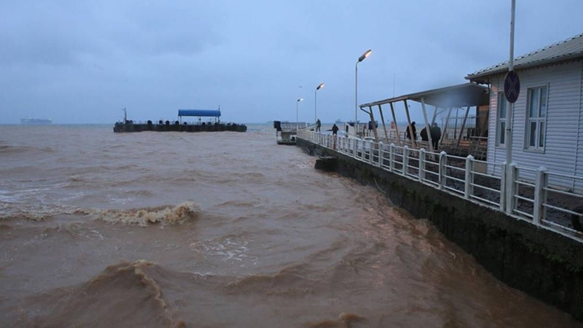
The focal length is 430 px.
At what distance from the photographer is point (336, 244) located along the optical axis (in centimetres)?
923

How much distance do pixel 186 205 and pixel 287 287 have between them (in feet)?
19.9

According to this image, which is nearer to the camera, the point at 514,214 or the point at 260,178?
the point at 514,214

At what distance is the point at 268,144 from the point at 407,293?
1581 inches

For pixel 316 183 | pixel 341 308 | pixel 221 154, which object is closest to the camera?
pixel 341 308

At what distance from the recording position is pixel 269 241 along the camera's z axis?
9.53 metres

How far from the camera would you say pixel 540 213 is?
620 centimetres

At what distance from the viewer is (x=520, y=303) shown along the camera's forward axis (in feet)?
20.2

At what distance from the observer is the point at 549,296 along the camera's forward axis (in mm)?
5909

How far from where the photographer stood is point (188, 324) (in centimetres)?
572

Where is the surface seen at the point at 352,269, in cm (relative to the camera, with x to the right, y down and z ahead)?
(110, 192, 777)

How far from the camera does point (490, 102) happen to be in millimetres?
12121

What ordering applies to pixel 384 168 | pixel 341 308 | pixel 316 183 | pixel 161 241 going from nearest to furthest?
pixel 341 308, pixel 161 241, pixel 384 168, pixel 316 183

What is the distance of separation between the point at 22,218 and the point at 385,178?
10542 millimetres

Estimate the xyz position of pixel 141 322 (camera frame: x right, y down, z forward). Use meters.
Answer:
(-2.05, 2.17, 5.82)

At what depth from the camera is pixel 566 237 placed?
18.4ft

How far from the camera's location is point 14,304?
6.23m

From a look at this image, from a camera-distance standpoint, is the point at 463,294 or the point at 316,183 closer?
the point at 463,294

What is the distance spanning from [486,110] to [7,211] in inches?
784

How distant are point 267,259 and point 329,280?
1469mm

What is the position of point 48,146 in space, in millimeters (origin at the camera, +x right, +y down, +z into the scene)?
(-23453, -1712, 41002)

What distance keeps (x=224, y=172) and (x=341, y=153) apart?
5.92 metres

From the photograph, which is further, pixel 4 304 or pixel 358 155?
pixel 358 155
